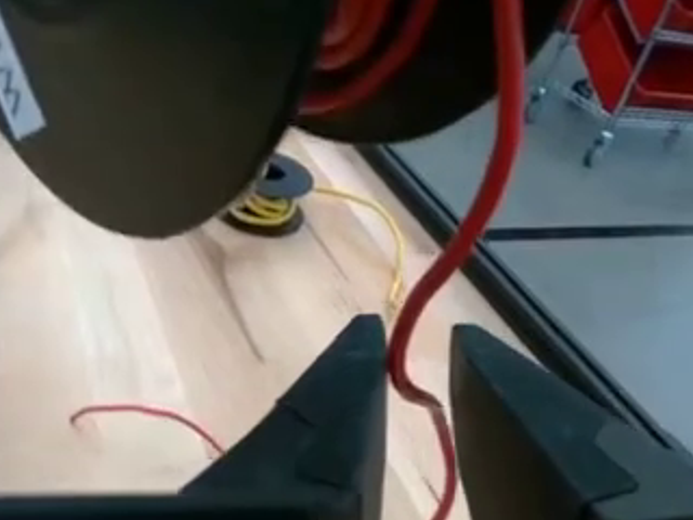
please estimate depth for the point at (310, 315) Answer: Estimated at 0.43 m.
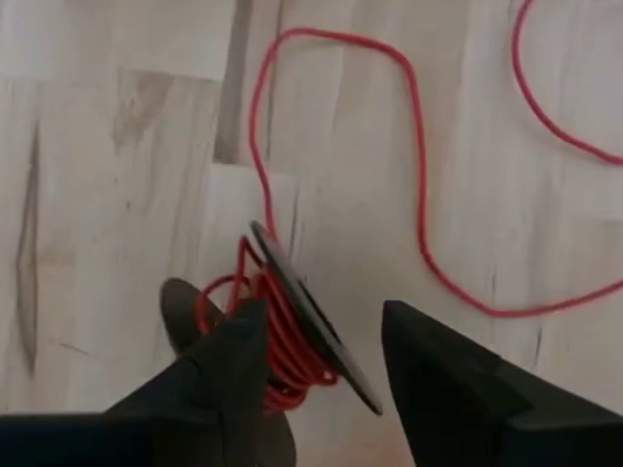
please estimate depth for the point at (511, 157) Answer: Estimated at 0.17 m.
